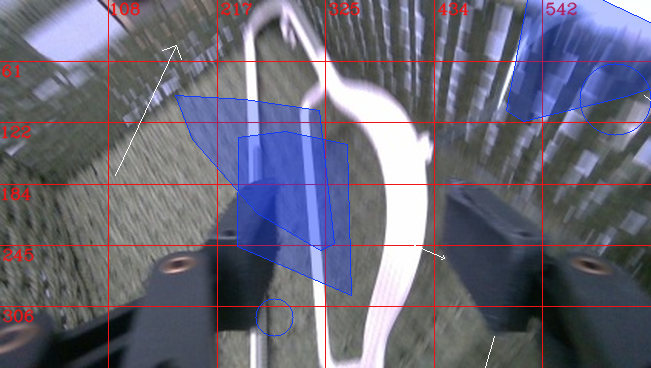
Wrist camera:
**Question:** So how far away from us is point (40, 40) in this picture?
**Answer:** approx. 8.9 inches

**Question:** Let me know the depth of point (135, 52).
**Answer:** approx. 10.4 inches

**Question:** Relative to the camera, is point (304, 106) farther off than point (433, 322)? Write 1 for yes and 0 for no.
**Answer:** 1

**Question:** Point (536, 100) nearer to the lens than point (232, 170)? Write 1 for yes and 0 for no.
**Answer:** 1

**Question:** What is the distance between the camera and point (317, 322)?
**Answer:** approx. 7.6 inches

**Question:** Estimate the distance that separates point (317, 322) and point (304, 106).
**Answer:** approx. 6.2 inches

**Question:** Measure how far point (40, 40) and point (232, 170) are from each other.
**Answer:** approx. 6.1 inches

